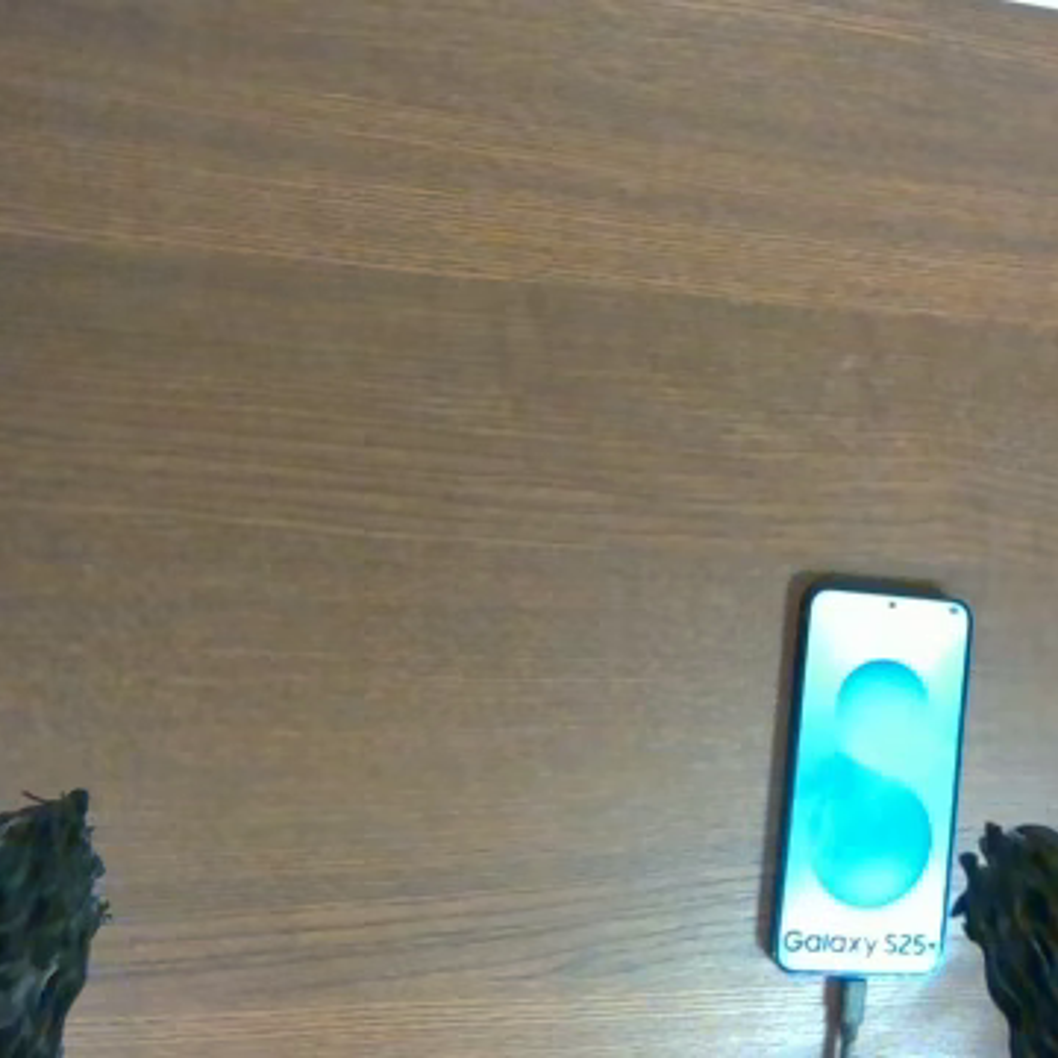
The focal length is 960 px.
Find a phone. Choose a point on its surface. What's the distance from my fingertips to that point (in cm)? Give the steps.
Where the fingertips would meet: at (544, 869), depth ≈ 9.5 cm
Phone: at (883, 659), depth ≈ 39.6 cm
Ahead = object depth - fingertip depth = 39.6 - 9.5 = 30.1 cm
Right of the fingertips ≈ 13.8 cm
Down from the fingertips ≈ 2.0 cm
Distance = sqrt(ahead^2 + right^2 + down^2) = sqrt(30.1^2 + 13.8^2 + 2.0^2) = 33.2 cm
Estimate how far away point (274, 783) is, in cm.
35.6
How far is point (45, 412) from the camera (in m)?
0.344
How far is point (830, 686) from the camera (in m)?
0.393
